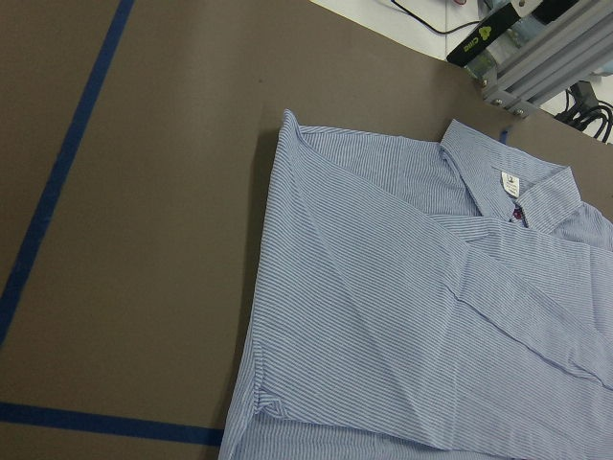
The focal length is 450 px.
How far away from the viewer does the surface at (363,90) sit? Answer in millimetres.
439 millimeters or so.
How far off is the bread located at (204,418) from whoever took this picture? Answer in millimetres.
The camera can't see the bread from here.
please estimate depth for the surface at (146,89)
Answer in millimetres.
Around 344 millimeters.
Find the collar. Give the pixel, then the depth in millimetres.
(498,168), 481 millimeters
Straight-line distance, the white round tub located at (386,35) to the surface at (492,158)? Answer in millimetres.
No white round tub in view, so I can't say.
